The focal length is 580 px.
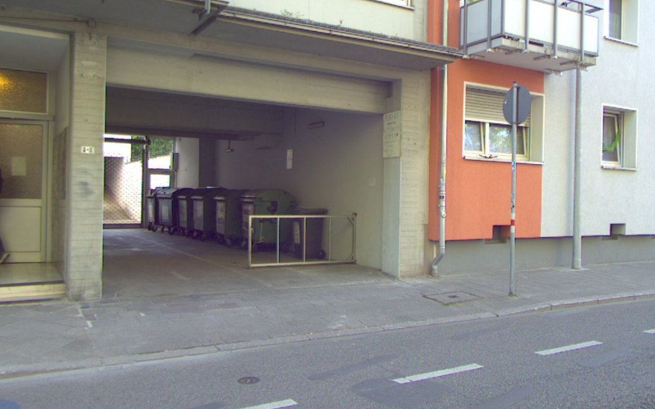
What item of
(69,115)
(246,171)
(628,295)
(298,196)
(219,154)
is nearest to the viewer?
(69,115)

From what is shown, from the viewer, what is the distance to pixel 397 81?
32.8 feet

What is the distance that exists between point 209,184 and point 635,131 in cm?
1143

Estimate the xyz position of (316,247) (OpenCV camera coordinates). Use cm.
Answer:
(-23, 88, 1239)

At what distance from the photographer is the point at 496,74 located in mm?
10916

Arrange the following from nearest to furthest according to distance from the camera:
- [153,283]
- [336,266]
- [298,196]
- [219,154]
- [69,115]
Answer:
[69,115] < [153,283] < [336,266] < [298,196] < [219,154]

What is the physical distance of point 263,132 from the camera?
1487 centimetres

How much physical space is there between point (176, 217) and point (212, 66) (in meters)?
10.1

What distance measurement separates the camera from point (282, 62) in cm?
923

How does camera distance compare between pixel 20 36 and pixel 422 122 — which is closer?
pixel 20 36

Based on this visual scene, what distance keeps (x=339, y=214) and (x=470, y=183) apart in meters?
2.84

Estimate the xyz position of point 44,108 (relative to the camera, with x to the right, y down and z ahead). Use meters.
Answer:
(-4.65, -1.52, 9.51)

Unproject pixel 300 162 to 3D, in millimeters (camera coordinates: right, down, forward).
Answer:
(-642, -964, 13603)

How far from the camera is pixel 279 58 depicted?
8893mm

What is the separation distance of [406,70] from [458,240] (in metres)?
3.18

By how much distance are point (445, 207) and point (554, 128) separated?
10.9 ft

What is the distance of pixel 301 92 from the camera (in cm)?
967

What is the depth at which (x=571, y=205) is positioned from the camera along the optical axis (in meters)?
11.8

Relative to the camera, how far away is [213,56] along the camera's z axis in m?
8.90

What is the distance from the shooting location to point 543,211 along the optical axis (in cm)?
1169

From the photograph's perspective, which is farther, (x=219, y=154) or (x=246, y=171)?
(x=219, y=154)

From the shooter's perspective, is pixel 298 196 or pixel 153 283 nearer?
pixel 153 283

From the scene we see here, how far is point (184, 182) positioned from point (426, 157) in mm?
12079
